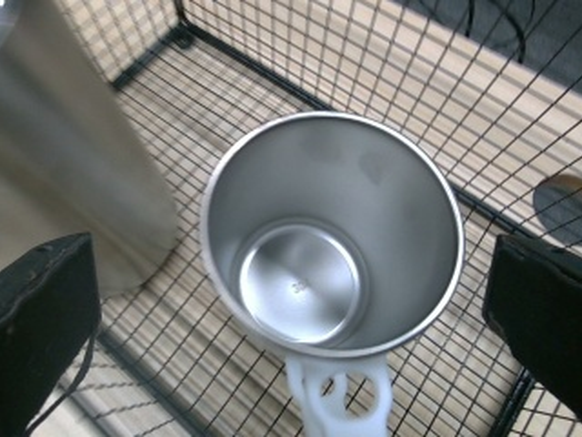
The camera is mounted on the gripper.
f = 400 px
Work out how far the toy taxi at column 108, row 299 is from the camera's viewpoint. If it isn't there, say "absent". absent
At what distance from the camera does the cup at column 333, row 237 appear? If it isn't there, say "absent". 22.7 centimeters
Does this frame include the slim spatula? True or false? false
